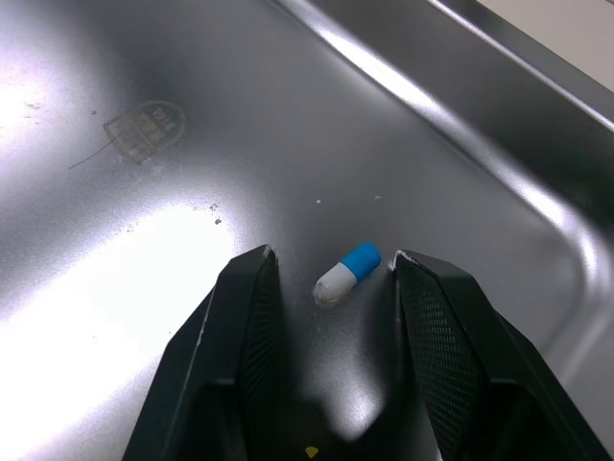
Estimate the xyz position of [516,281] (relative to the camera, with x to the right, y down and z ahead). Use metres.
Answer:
(0.061, 0.014, 0.107)

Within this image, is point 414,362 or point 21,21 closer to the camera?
point 414,362

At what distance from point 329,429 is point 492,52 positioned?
11.8 cm

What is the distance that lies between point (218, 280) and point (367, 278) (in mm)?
42

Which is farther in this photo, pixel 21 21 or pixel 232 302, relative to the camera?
pixel 21 21

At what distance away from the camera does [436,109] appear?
12.8cm

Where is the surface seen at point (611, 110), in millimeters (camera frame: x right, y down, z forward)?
(87, -35, 105)

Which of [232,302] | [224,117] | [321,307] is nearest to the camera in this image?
[232,302]

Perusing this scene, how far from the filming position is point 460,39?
0.386 ft

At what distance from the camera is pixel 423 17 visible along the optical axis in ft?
0.40

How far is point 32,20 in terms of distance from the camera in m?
0.13

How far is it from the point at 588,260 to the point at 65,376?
0.14 meters

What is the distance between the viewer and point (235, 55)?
0.13 metres

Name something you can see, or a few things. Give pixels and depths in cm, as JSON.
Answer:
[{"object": "single blue-white capsule", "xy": [347, 271], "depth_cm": 10.3}]

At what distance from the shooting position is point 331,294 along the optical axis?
0.10 metres

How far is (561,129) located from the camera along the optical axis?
0.11 metres

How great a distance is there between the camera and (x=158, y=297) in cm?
9.8

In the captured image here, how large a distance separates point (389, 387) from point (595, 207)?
0.270 feet
